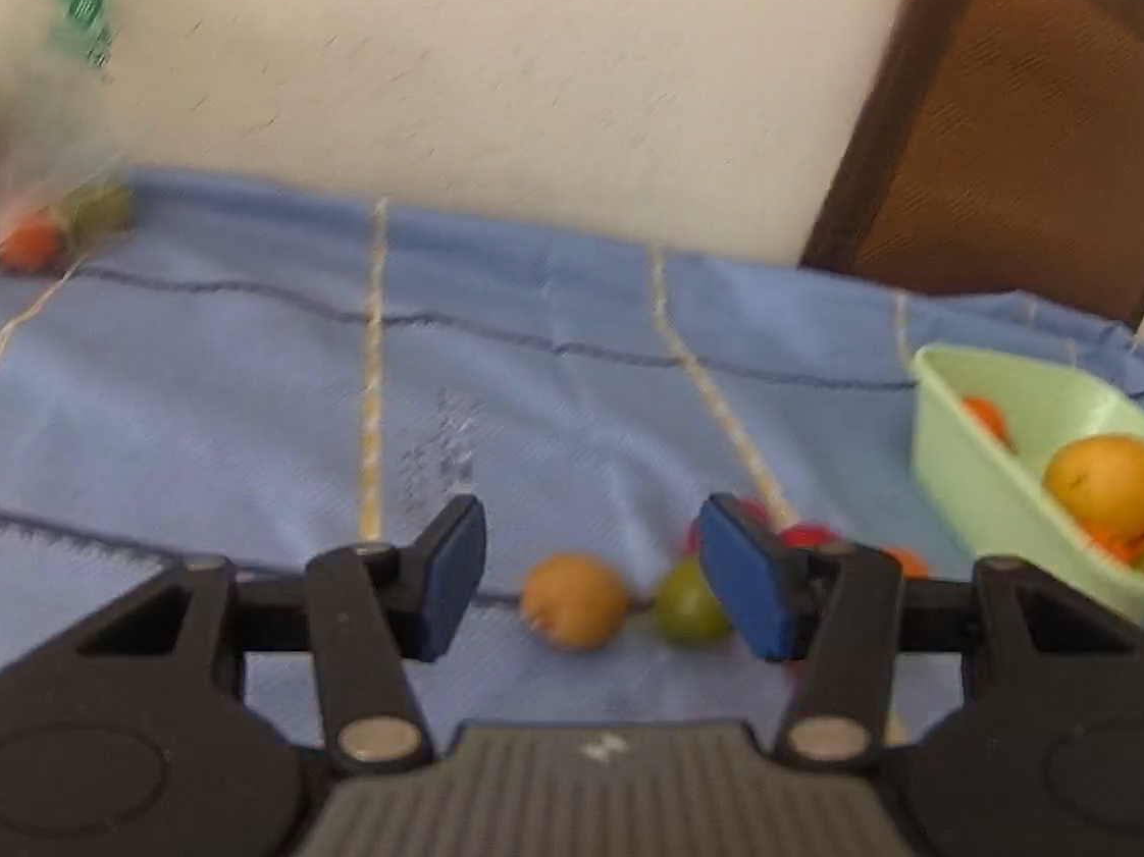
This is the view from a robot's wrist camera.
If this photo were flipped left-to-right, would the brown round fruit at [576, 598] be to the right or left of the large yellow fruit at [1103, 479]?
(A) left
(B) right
B
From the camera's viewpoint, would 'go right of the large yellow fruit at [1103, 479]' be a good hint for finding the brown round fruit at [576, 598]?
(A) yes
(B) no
B
